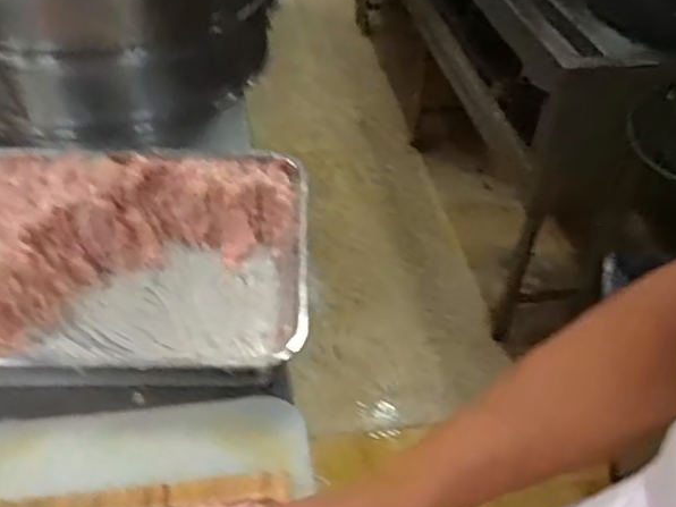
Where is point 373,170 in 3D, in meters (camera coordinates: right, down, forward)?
(0.120, -0.278, 2.268)

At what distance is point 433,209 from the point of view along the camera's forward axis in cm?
222.5

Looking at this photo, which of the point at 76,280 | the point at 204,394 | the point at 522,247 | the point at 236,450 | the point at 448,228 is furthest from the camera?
the point at 448,228

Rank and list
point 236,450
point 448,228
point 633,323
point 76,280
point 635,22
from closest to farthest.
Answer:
point 633,323
point 236,450
point 76,280
point 635,22
point 448,228

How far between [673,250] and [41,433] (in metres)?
1.550

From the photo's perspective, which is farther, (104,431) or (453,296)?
(453,296)

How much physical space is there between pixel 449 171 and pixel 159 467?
1918mm

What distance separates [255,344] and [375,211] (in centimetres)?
150.3

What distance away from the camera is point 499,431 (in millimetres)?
429

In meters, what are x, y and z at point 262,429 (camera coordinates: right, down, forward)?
(-0.069, 0.161, 0.584)

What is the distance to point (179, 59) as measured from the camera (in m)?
1.010

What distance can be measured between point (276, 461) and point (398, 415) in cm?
114.8

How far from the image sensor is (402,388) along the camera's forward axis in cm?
172.7

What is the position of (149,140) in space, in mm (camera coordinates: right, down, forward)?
(-304, -180, 1055)

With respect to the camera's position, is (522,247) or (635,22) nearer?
(635,22)

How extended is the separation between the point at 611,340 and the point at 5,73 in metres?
0.862

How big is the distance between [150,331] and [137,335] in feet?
0.045

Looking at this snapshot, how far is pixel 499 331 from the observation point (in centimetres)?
168.9

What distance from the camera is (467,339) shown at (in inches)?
70.13

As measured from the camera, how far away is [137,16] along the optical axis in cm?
94.0

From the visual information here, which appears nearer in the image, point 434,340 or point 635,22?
point 635,22

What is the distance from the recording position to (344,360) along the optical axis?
174.4 cm

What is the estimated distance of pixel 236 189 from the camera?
785mm
